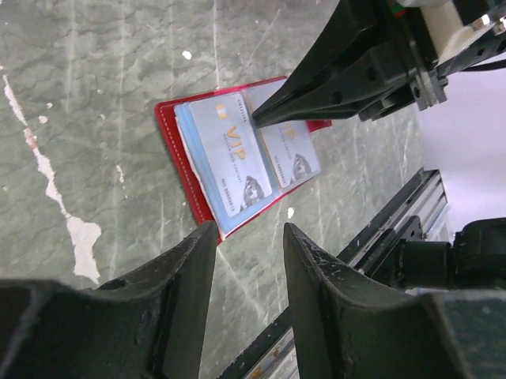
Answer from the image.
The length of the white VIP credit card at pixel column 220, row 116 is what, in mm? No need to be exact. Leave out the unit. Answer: 87
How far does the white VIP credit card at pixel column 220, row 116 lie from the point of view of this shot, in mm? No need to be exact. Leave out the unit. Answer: 231
